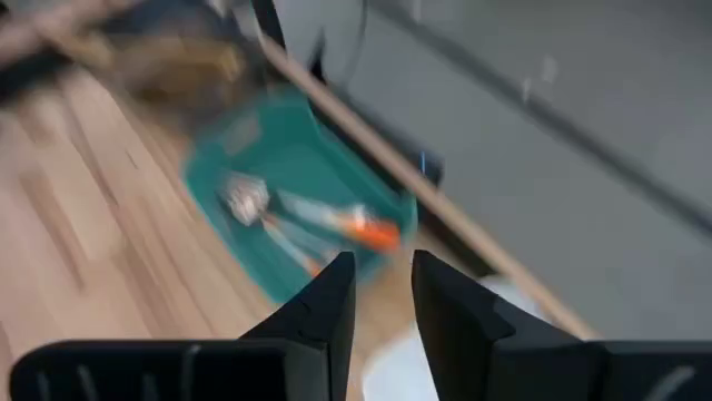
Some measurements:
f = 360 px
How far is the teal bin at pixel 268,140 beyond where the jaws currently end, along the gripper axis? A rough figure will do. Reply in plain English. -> Projected onto the approach axis, the distance from the fingertips to the teal bin at pixel 268,140 comes to 12 inches.
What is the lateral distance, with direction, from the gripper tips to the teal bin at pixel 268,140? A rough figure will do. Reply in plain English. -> Measured left/right from the fingertips, the teal bin at pixel 268,140 sits 4 inches left.
